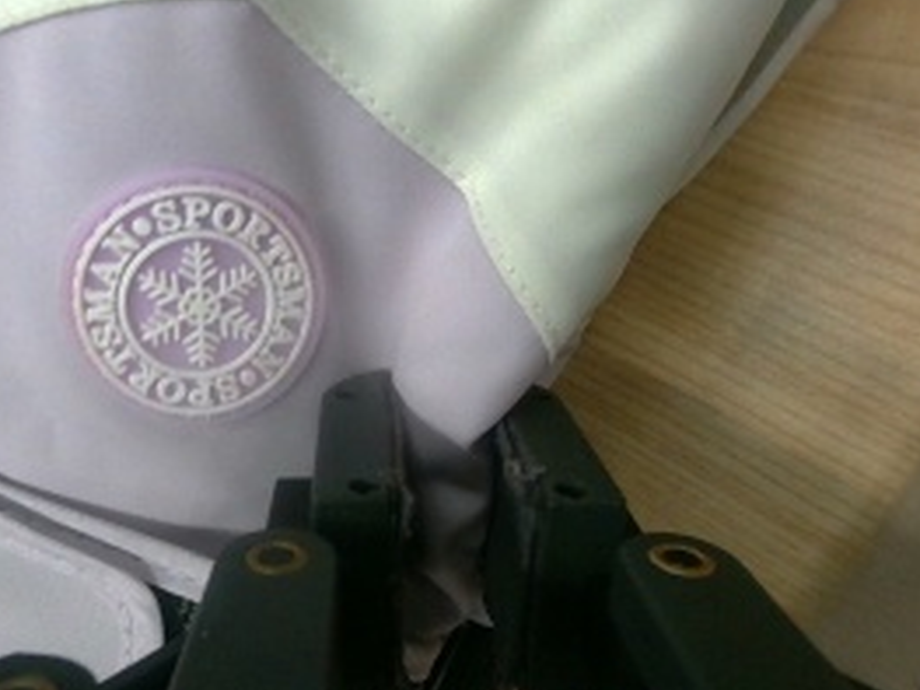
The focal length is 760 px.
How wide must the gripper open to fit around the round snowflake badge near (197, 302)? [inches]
1.1 inches
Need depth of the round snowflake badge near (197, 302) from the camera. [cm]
8.9 centimeters
